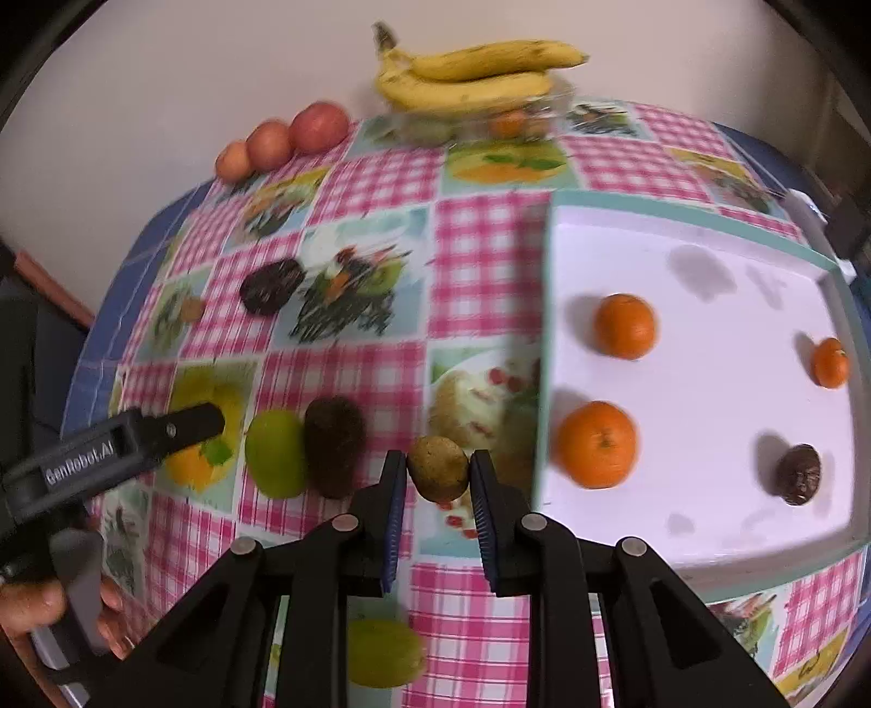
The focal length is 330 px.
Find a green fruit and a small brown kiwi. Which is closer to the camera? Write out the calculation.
Green fruit: pixel (275, 460), depth ≈ 15.4 cm
Small brown kiwi: pixel (437, 468), depth ≈ 11.5 cm
Compare the depths: 11.5 < 15.4
Closer to the camera: small brown kiwi
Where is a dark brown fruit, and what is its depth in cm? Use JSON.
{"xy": [333, 444], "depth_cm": 15.8}
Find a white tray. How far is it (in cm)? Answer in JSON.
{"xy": [551, 348], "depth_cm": 14.7}
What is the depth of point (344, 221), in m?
0.258
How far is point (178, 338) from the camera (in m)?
0.266
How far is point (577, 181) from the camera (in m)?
0.217
